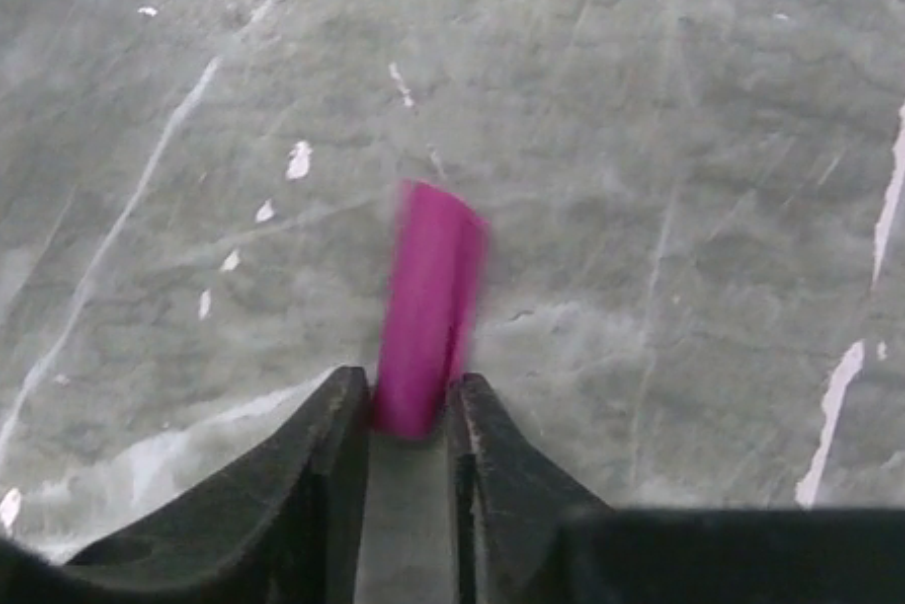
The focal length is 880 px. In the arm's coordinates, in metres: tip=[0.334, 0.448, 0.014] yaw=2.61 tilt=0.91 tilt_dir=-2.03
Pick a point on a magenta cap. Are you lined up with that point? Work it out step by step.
Magenta cap: at (442, 230)
Where the gripper would land if lowered straight down: (409, 396)
Offset right in the picture: about 0.006 m
Offset up in the picture: about 0.028 m
Picture right, in the arm's axes = (cos(yaw), sin(yaw)) = (cos(2.61), sin(2.61)) = (-0.862, 0.507)
Picture up, in the arm's axes = (-sin(yaw), cos(yaw)) = (-0.507, -0.862)
Move = offset right * picture right + offset up * picture up = 0.006 * (-0.862, 0.507) + 0.028 * (-0.507, -0.862) = (-0.019, -0.021) m
Goal = tip + move = (0.334, 0.448) + (-0.019, -0.021) = (0.315, 0.427) m
Length of the move = sqrt((-0.019)^2 + (-0.021)^2) = 0.028 m
Lined up (within 0.02 m)? 0.028 >= 0.02, so no
